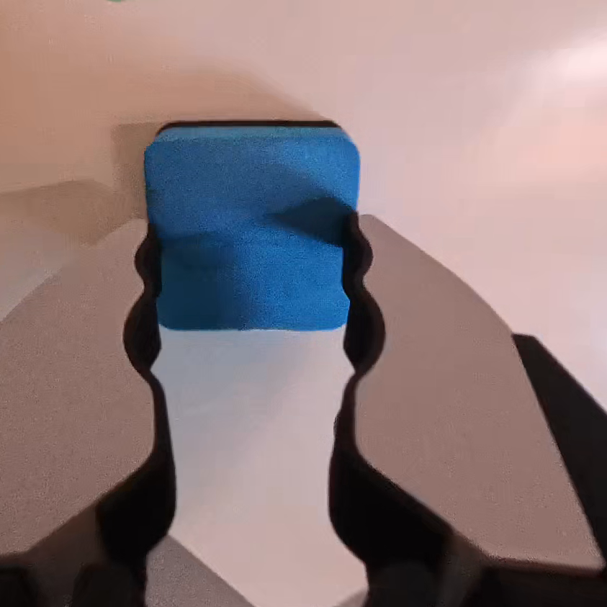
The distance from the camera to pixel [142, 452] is 73 millimetres.
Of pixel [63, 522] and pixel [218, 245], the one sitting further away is pixel [218, 245].
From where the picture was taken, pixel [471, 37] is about 143 millimetres away.
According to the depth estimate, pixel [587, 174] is 160 millimetres from the camera.
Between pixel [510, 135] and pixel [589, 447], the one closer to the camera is pixel [589, 447].
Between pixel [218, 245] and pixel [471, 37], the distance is 81 millimetres.
